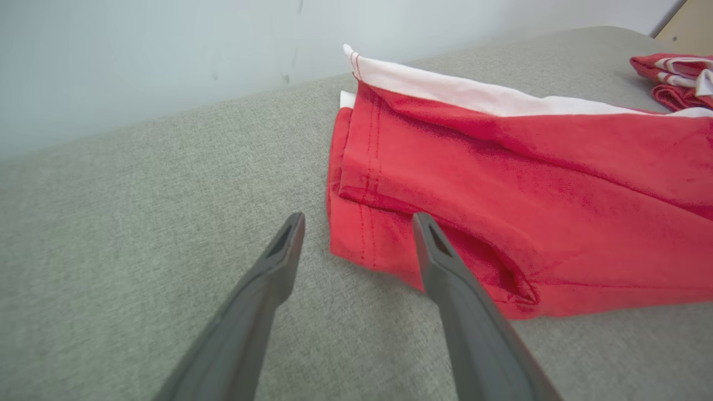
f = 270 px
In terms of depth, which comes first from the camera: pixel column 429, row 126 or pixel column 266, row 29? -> pixel column 429, row 126
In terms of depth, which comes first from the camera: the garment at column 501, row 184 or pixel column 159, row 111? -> garment at column 501, row 184
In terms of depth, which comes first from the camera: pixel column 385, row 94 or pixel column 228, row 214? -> pixel column 228, row 214
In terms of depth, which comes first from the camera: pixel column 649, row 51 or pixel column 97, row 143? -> pixel column 97, row 143
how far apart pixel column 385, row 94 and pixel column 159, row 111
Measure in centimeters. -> 27.5
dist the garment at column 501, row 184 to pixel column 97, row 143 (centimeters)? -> 24.2
